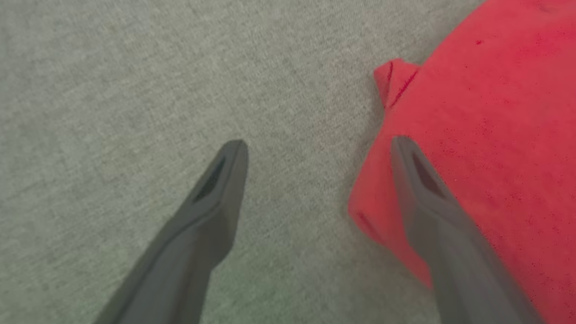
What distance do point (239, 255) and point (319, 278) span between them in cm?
2.8

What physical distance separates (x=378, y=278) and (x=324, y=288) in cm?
1.9

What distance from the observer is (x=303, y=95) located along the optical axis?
0.472 ft

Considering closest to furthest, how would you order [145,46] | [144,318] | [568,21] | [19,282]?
1. [144,318]
2. [568,21]
3. [19,282]
4. [145,46]

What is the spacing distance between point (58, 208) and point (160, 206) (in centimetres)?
3.4

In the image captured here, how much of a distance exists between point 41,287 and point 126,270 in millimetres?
27

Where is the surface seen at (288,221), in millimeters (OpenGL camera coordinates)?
(1, -21, -132)

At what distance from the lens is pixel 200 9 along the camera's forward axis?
0.515 ft

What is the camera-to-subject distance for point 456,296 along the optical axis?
0.063m

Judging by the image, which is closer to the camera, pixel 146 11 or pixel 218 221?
pixel 218 221

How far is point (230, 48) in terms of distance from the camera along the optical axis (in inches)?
5.94

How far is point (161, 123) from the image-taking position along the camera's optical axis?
143 mm

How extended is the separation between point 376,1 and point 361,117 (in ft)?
0.194

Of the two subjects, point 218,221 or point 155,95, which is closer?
point 218,221

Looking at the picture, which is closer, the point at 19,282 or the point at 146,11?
the point at 19,282

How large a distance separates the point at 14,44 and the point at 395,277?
6.95 inches

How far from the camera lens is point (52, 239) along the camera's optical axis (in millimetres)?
133

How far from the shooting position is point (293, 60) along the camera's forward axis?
148mm

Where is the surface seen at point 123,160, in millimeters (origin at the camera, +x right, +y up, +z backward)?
(-59, 1, -139)

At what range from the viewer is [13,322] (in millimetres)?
127

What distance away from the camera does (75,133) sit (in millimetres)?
143

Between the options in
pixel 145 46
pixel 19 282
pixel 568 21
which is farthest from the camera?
pixel 145 46

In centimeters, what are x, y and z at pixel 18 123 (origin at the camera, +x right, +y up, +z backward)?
(-10.1, 1.5, -14.5)
